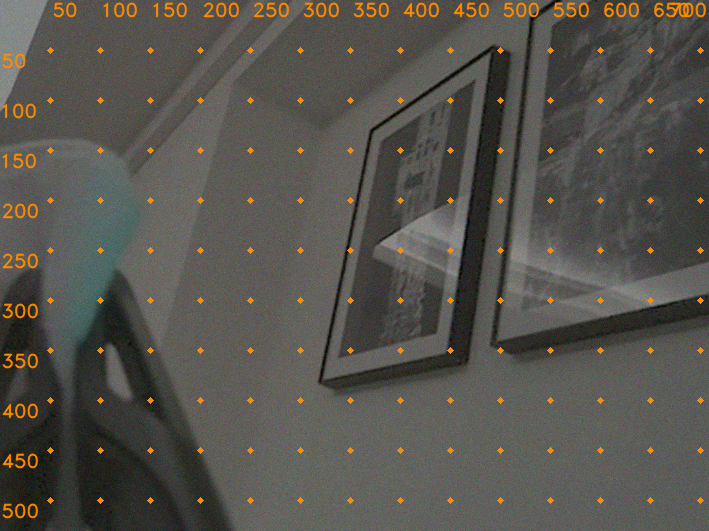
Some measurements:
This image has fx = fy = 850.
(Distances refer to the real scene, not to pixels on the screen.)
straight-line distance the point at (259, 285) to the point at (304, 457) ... 55 centimeters
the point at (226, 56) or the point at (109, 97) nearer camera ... The point at (226, 56)
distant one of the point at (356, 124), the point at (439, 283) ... The point at (356, 124)
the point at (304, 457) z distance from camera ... 194 centimeters
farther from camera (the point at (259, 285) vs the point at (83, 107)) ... The point at (83, 107)
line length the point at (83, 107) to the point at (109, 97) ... 15 centimeters
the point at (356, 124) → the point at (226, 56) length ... 46 centimeters
